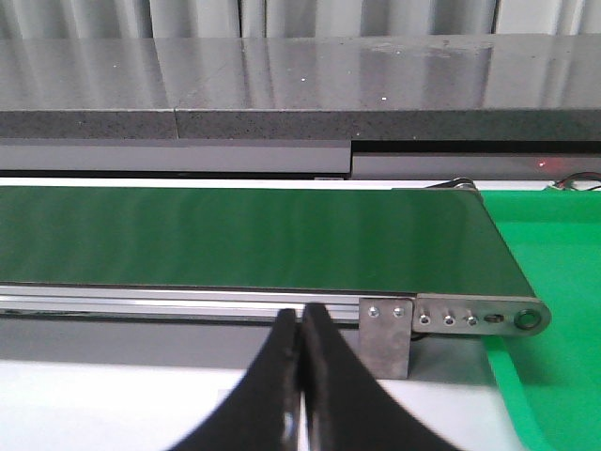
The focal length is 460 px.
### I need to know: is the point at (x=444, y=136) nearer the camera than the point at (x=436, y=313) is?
no

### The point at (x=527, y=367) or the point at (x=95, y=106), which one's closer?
point at (x=527, y=367)

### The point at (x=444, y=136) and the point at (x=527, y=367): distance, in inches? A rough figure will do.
12

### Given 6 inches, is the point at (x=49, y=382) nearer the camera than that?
no

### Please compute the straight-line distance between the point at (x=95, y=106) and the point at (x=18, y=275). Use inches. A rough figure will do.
13

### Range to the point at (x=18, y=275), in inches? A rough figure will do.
13

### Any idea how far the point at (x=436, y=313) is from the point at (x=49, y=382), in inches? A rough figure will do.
11

